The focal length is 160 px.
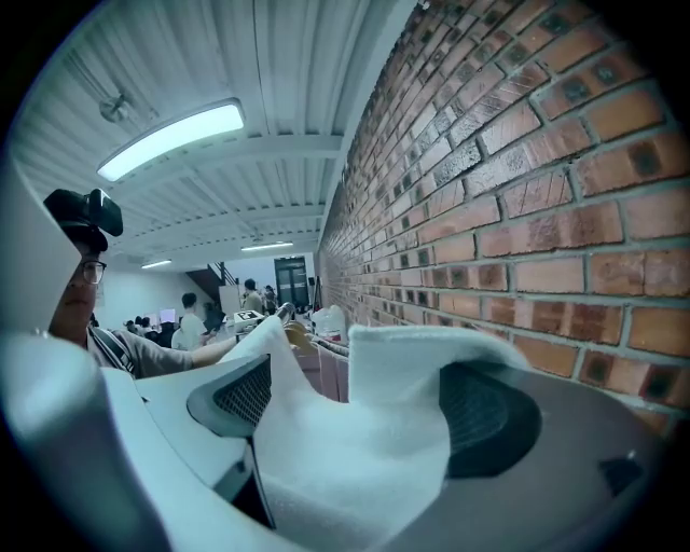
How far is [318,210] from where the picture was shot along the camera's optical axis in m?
2.638

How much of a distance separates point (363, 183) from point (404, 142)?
15.27 inches

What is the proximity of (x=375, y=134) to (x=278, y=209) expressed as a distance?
7.745 feet

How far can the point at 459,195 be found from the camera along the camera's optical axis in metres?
0.280

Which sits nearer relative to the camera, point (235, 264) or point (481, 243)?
point (481, 243)

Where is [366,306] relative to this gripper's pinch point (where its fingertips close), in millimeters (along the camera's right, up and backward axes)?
(107, -112, -856)

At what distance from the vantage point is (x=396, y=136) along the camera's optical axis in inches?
17.12

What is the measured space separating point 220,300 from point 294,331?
6.694m

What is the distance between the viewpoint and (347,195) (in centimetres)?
107.5

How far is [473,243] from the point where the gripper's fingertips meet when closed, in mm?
325

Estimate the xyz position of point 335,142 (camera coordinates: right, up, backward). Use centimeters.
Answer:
(-12.0, 121.5, -119.9)

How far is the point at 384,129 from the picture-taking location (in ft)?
1.605

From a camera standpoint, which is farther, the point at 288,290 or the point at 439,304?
the point at 288,290

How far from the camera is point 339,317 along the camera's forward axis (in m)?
1.401

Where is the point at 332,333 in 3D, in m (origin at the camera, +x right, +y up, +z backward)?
(-0.138, -0.451, -1.303)

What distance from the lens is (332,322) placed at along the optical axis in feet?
4.467

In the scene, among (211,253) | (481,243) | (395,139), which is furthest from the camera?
(211,253)

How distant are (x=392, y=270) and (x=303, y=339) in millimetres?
404

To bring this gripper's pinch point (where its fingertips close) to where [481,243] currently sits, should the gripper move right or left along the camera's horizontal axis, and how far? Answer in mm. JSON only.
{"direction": "right", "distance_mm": 256}

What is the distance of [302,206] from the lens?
2543 millimetres

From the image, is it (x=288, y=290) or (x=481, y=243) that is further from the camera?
(x=288, y=290)

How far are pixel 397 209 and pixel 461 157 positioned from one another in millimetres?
282

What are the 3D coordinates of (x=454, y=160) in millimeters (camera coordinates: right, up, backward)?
(225, 255, -266)

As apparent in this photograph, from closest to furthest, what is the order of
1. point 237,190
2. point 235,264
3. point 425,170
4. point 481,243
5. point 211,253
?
point 481,243, point 425,170, point 237,190, point 211,253, point 235,264

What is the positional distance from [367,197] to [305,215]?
215.0 cm

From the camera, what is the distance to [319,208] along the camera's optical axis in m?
2.626

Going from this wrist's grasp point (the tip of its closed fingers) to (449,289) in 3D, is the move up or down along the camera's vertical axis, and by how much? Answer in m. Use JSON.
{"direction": "up", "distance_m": 0.029}
